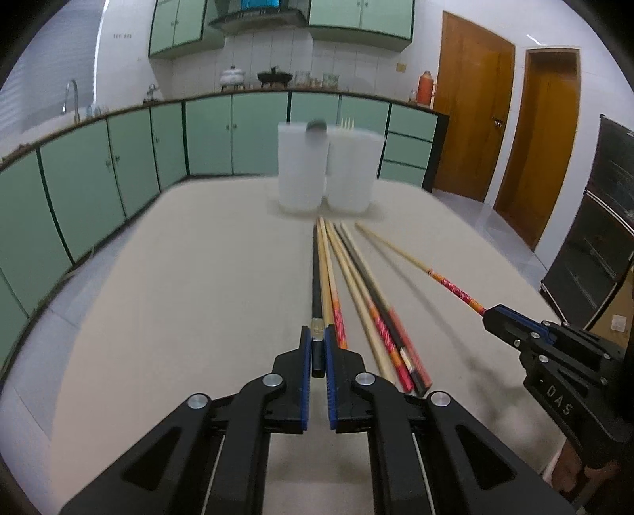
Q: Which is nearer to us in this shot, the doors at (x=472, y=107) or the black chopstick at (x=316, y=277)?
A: The black chopstick
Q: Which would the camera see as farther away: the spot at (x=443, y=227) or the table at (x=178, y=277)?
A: The spot at (x=443, y=227)
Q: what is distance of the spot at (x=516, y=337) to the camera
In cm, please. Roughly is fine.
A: About 11 centimetres
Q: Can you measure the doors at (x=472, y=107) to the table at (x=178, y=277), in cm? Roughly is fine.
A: About 271 centimetres
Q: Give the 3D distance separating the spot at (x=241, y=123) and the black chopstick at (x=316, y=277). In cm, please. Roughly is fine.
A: About 187 centimetres
